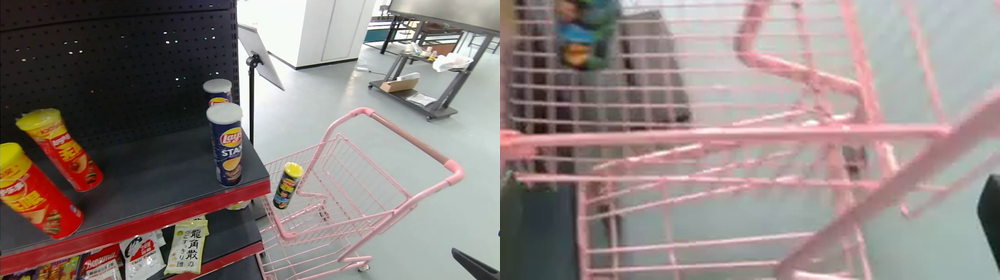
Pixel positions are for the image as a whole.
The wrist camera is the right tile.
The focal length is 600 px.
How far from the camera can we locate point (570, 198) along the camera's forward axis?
1.069m

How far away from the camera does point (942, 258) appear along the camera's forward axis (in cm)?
121.3

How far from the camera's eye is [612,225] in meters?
1.119

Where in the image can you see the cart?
[667, 123]

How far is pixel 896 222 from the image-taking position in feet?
4.038

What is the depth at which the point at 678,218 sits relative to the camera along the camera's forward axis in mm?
1194

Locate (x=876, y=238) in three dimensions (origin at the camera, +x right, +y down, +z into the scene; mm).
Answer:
(252, 201, 1216)

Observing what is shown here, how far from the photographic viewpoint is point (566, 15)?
1.911ft

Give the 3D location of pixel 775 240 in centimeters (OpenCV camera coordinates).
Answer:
(5.0, 20.0, 117.7)

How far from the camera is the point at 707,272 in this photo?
1.135m

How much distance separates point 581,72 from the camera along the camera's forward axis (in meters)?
0.658
